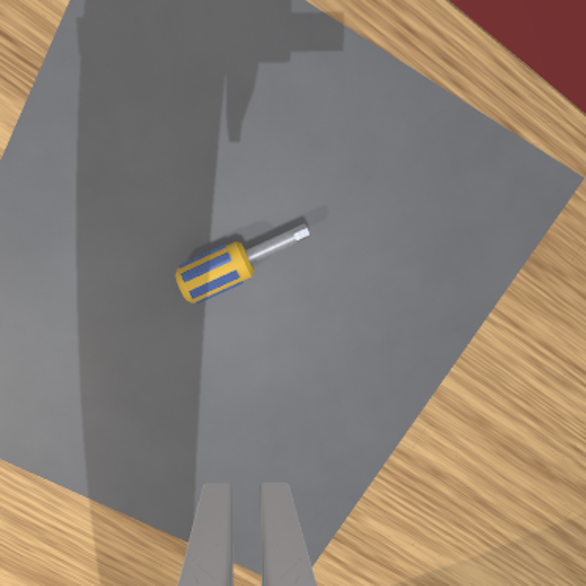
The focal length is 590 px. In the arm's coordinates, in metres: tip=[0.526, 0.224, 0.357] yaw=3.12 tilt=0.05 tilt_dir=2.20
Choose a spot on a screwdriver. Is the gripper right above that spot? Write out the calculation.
Screwdriver: at (230, 266)
Spot straight below the gripper: (229, 255)
Offset right in the image ~ 0.000 m
Offset up in the image ~ -0.007 m
Image right, in the arm's axes = (cos(yaw), sin(yaw)) = (cos(3.12), sin(3.12)) = (-1.000, 0.022)
Image up, in the arm's axes = (-sin(yaw), cos(yaw)) = (-0.022, -1.000)
Move = offset right * image right + offset up * image up = 0.000 * (-1.000, 0.022) + (-0.007) * (-0.022, -1.000) = (0.000, 0.007) m
Target = tip + move = (0.526, 0.224) + (0.000, 0.007) = (0.526, 0.231) m
Distance to move = sqrt(0.000**2 + 0.007**2) = 0.007 m
Lined up (within 0.02 m)? 0.007 < 0.02, so yes
